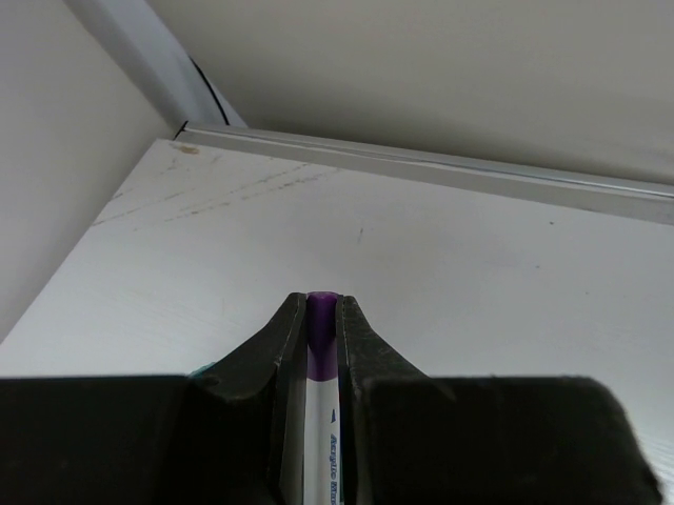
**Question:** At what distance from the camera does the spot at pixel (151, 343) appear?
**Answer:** About 0.348 m.

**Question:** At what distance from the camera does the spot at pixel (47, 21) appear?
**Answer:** About 0.378 m.

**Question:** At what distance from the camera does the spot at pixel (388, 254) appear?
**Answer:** About 0.338 m.

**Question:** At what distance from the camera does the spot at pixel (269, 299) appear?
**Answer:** About 0.343 m.

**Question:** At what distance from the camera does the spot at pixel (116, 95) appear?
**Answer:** About 0.449 m.

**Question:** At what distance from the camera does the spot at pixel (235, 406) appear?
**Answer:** About 0.044 m.

